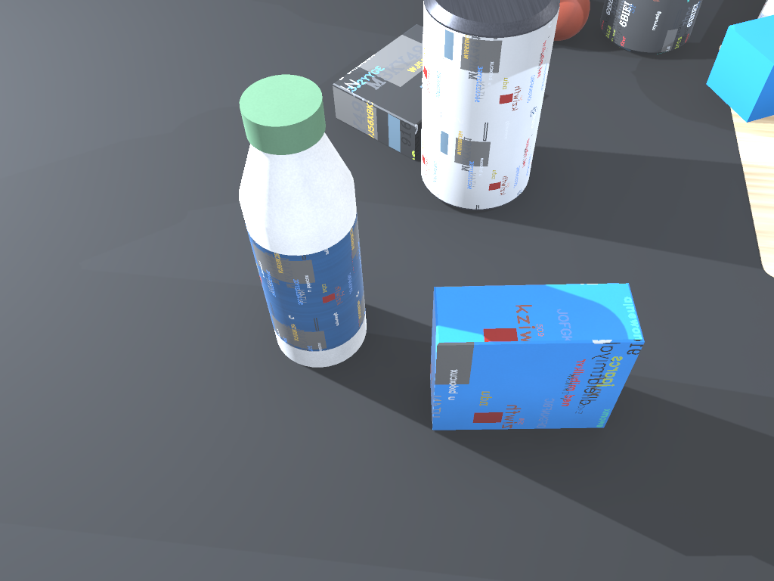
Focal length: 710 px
Operator: How far from point 540,76 is the box at 530,355?
Robot: 15.4 centimeters.
Operator: Guess how far the can at 483,96 is from the lens.
Robot: 35.1 centimeters.
Operator: Tell me: point 181,208 or the box at 530,355, which is nearer the camera?
Robot: The box at 530,355.
Operator: Tell me how far it is between the can at 483,96 and the bottle at 301,222.
Robot: 13.1 centimeters.
